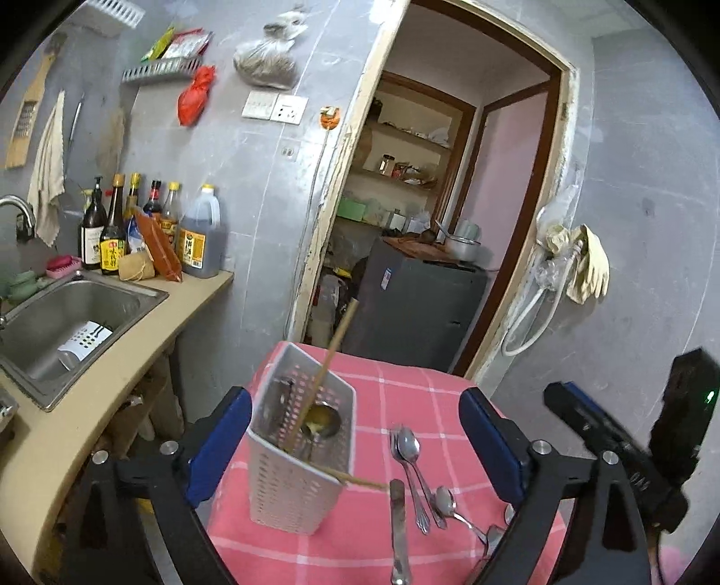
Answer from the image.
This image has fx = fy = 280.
Q: The spoons at pixel (409, 443) is how far from the camera? In cm, please. Round it.
A: around 37 centimeters
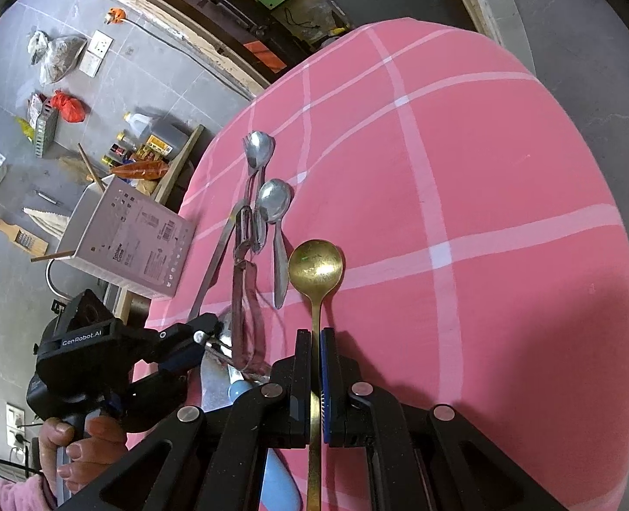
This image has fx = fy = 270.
Q: The gold spoon at pixel (315, 268) is how far from the camera? In cm, please. Round it.
A: around 13 centimeters
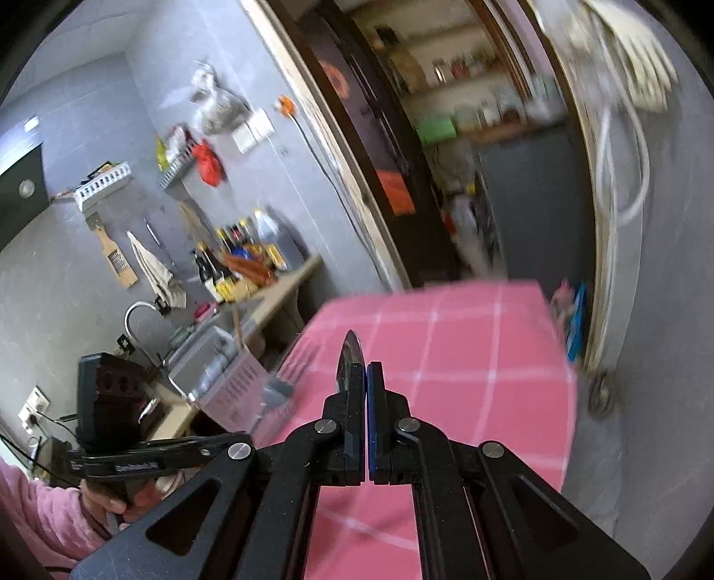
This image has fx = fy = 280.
Q: Pixel (293, 174) is how far from the camera? In cm, please. Round it.
A: around 79 centimeters
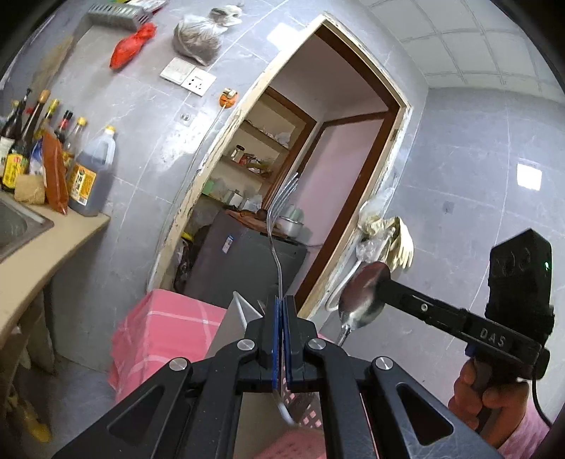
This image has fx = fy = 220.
Q: Pixel (368, 118) is how far from the camera? In cm, please. Round it.
A: around 140 centimeters
